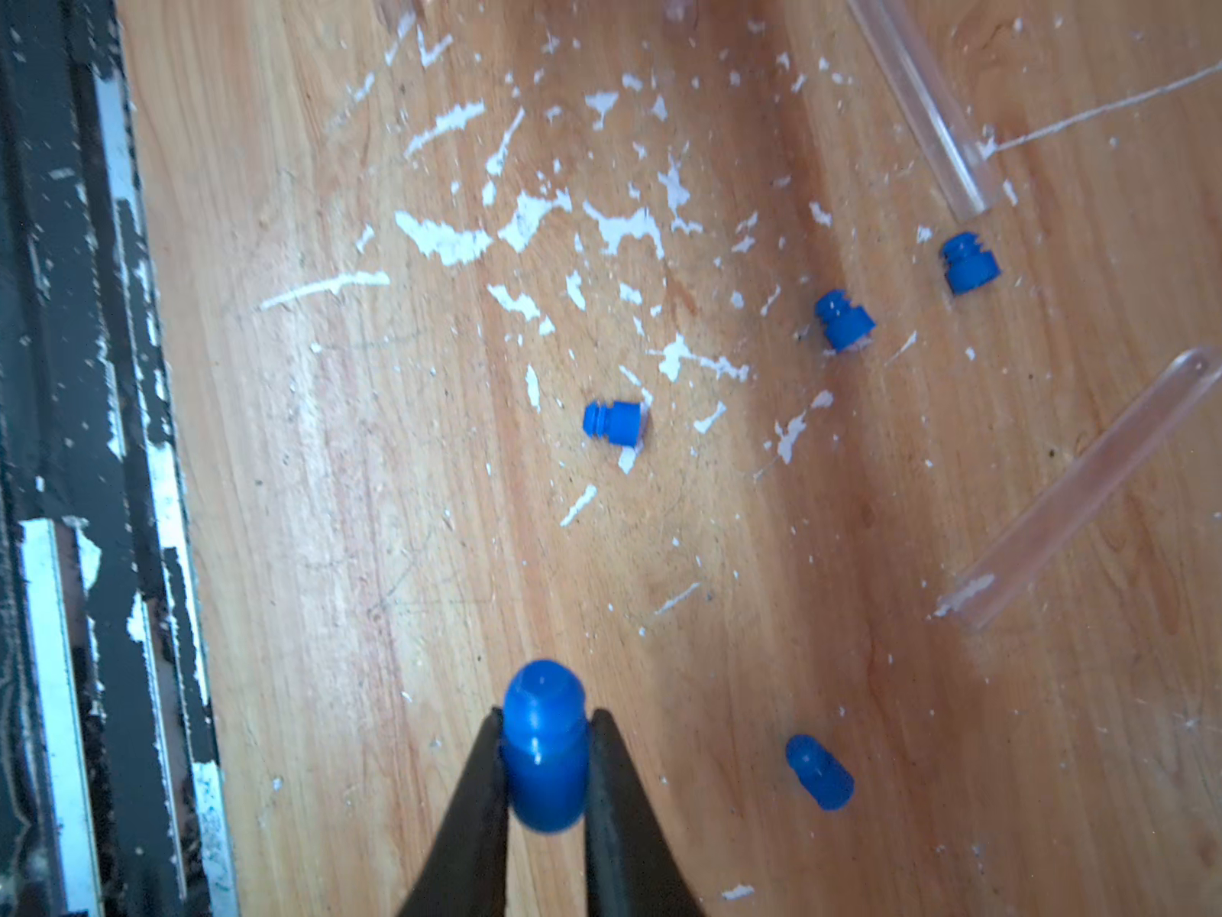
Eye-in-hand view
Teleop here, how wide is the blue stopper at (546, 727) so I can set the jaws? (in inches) 0.5
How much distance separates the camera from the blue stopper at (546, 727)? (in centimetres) 8.1
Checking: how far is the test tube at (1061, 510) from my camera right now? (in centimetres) 20.7
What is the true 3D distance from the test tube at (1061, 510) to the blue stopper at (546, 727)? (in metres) 0.244
